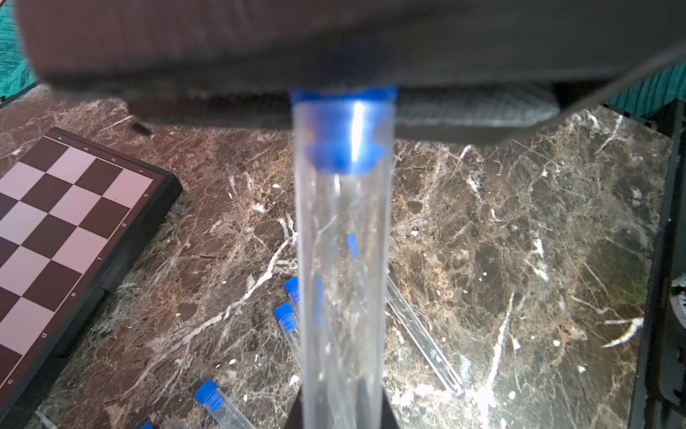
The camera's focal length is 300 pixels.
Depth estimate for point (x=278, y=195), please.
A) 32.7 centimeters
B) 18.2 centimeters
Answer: A
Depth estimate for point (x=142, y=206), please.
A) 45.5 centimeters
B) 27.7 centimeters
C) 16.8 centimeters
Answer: B
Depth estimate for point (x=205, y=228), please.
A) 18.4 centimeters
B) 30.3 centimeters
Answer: B
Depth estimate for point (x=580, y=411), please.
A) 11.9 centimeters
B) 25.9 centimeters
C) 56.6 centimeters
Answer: B
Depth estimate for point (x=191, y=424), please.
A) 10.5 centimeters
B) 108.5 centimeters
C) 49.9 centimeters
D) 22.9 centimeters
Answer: D
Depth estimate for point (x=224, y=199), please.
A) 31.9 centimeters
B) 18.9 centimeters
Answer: A
